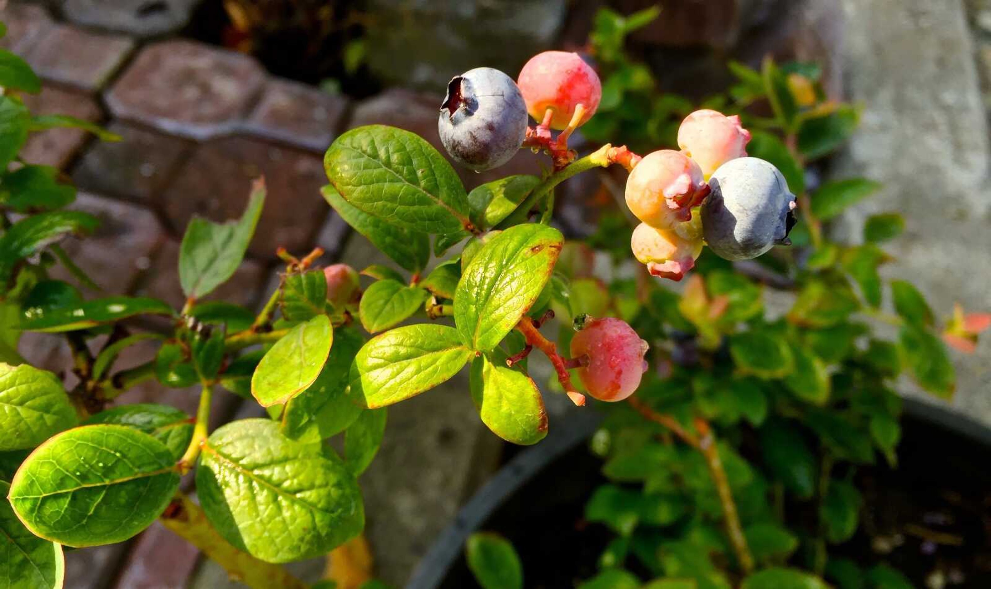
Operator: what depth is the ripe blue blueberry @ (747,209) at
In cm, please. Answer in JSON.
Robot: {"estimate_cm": 14.3}
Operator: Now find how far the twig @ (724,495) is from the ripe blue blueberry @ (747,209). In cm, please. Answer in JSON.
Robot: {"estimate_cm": 17.5}
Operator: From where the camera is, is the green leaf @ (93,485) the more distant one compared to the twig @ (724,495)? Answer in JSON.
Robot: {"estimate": false}
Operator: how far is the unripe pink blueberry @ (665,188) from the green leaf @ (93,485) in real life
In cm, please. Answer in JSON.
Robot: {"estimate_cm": 9.1}
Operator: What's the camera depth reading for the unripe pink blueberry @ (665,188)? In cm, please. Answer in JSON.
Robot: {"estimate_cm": 14.2}
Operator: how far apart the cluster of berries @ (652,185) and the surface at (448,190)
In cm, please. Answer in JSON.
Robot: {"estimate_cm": 3.9}
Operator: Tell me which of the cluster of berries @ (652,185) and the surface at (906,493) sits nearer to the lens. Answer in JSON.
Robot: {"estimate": "cluster of berries @ (652,185)"}
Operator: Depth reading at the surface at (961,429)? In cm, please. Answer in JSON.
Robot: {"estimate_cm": 34.9}
